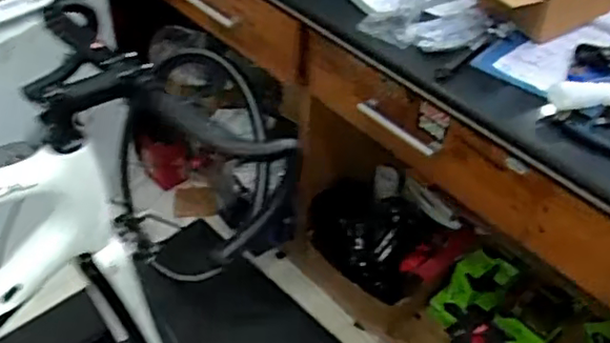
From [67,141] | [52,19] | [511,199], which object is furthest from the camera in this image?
[511,199]

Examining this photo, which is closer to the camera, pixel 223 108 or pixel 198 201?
pixel 223 108

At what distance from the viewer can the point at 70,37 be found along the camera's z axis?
83.4cm

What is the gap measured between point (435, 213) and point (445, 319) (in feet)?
0.889

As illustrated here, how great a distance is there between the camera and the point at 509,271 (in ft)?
5.315

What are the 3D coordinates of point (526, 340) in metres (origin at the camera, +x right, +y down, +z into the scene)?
(0.533, 0.407, 1.544)

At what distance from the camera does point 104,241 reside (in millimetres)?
878

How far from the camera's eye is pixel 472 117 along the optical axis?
105.2 centimetres

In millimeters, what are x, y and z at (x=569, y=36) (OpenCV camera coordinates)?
(500, -256, 1212)

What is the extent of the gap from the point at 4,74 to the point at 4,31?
0.328ft

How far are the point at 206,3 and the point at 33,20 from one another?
40.8 centimetres

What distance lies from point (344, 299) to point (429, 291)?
0.827 feet

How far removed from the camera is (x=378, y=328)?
167.6cm

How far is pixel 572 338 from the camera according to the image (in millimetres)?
1543

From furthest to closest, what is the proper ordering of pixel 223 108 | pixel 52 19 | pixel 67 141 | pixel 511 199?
pixel 223 108, pixel 511 199, pixel 52 19, pixel 67 141

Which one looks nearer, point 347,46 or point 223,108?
point 347,46

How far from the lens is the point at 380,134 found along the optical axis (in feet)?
4.174

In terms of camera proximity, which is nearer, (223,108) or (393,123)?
(393,123)

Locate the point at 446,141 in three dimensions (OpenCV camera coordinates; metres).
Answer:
(0.255, -0.054, 1.154)

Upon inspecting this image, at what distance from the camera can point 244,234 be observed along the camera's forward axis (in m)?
1.844

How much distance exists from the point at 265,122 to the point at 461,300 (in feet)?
2.295

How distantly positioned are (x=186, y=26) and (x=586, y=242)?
1193 millimetres

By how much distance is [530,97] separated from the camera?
1.059 metres
